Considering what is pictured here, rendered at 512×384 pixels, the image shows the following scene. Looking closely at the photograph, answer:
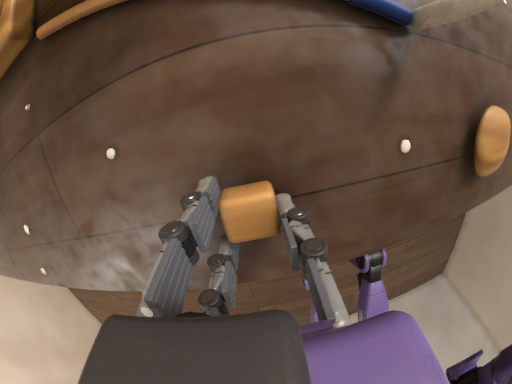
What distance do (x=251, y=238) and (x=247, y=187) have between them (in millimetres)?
38

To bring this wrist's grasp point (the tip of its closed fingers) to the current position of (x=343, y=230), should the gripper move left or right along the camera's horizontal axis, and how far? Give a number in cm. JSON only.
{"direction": "right", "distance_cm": 9.3}

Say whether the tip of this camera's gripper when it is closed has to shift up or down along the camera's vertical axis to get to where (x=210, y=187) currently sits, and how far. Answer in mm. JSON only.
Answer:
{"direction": "up", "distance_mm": 27}

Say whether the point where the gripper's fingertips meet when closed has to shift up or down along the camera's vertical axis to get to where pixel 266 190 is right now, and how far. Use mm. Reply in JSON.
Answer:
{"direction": "up", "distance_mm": 25}

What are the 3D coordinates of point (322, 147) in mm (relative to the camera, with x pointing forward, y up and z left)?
(162, 37, -55)

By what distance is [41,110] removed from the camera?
0.412ft

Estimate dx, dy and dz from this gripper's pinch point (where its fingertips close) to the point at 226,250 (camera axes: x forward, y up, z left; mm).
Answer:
(4, -21, 20)

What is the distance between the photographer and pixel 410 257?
1301 mm

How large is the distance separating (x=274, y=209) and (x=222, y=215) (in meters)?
0.036

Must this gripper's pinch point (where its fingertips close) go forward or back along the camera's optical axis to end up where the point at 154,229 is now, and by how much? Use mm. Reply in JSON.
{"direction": "forward", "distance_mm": 37}

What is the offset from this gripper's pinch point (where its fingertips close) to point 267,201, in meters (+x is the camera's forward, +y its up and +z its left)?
(-0.015, 0.018, -0.010)

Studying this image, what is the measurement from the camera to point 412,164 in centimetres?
17.1

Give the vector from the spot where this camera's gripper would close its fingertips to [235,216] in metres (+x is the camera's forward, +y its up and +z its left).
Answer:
(-0.011, 0.007, 0.011)

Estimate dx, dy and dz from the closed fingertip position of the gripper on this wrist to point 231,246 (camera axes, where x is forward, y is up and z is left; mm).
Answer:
(9, -19, 17)

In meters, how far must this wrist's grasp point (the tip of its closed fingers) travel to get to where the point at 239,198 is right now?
0.026

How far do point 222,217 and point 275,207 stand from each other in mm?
37

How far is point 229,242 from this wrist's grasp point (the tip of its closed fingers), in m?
0.029

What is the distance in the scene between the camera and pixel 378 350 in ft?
0.088

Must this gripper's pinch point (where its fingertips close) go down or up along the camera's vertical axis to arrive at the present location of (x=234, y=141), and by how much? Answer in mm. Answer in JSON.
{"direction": "up", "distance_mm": 64}

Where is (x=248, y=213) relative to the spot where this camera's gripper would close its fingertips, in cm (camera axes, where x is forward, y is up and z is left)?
(-1.1, 1.0, 0.2)
